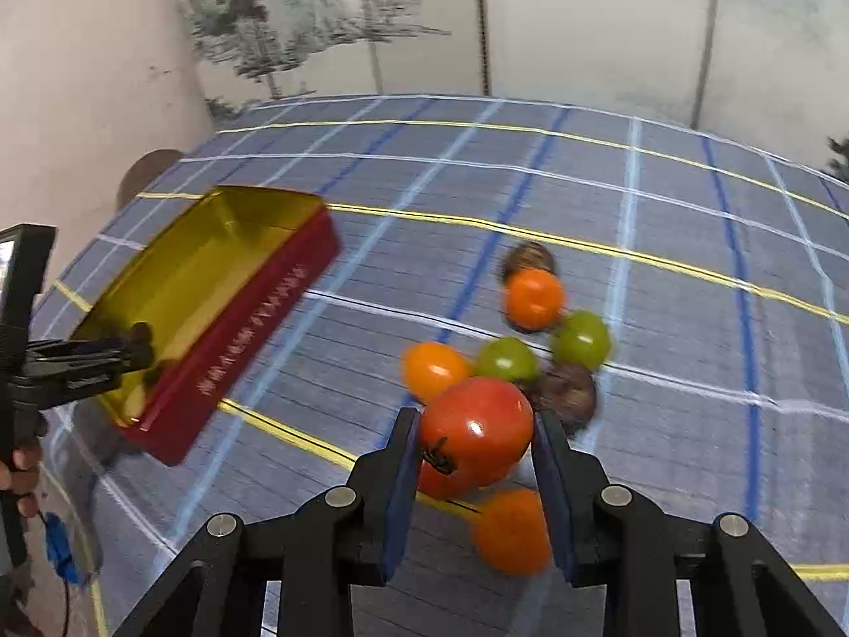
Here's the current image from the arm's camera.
Moving the red tomato at column 477, row 428 and the dark brown wrinkled fruit at column 564, row 390 only sideways so that one eclipses the other as seen from the camera, which gets eclipsed, the red tomato at column 477, row 428 or the dark brown wrinkled fruit at column 564, row 390?
Answer:
The dark brown wrinkled fruit
Adding atmospheric haze in post, where far objects fade toward gray, which of the red tomato at column 477, row 428 or the dark brown wrinkled fruit at column 564, row 390 would fade more toward gray?
Answer:
The dark brown wrinkled fruit
Is it true that the dark brown wrinkled fruit at column 564, row 390 is anywhere but the left half of the image?
Answer:
Yes
